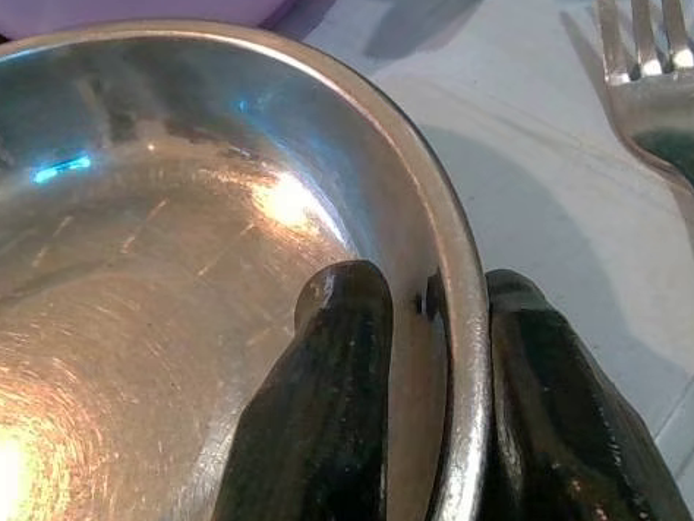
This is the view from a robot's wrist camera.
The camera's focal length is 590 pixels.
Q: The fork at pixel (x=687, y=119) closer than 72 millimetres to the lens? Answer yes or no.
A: No
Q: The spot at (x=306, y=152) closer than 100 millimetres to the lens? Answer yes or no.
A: No
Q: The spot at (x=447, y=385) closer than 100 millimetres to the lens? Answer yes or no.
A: Yes
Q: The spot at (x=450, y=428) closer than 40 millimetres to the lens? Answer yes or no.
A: No
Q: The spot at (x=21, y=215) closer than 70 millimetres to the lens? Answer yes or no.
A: No
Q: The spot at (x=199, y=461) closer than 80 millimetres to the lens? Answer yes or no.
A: No
